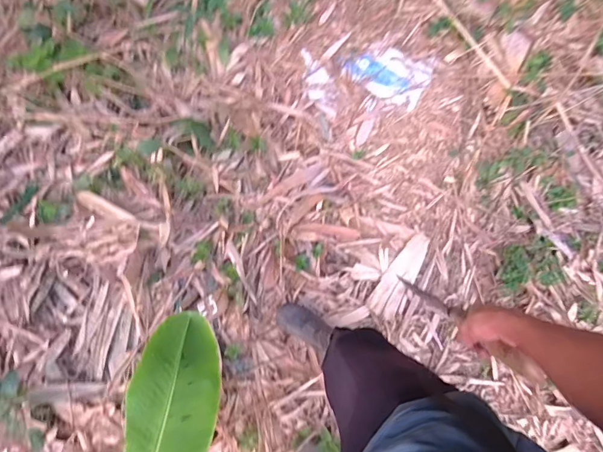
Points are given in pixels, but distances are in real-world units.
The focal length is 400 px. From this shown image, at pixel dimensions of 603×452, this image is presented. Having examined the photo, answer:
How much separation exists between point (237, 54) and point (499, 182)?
1112mm

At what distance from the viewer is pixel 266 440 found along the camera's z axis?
1.23 metres

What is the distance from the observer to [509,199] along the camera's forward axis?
1472mm

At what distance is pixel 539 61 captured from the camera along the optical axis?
1572mm

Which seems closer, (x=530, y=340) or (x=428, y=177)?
(x=530, y=340)

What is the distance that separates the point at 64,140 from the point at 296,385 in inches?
46.71

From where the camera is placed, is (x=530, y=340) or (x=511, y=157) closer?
(x=530, y=340)

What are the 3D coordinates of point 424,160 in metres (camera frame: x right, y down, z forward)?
(0.473, -0.251, 1.545)

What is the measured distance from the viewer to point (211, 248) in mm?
1392

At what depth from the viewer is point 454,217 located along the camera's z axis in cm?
147.0

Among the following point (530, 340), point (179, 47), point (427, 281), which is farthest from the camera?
point (179, 47)

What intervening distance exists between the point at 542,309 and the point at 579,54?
3.313 ft

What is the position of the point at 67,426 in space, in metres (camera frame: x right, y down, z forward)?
(-0.711, 0.611, 1.223)

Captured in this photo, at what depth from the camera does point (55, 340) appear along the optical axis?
4.205ft

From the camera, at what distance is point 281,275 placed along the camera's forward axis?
4.493 ft

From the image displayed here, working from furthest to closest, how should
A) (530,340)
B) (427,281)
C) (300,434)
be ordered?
(427,281) → (300,434) → (530,340)

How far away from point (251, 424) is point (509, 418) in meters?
0.83

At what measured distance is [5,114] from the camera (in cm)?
149.2

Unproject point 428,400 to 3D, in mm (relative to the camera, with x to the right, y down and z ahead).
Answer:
(160, 221, 509)

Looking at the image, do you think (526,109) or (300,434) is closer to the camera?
(300,434)

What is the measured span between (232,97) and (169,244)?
0.63 meters

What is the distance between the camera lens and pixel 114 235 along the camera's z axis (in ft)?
4.51

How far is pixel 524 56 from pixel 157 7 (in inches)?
56.84
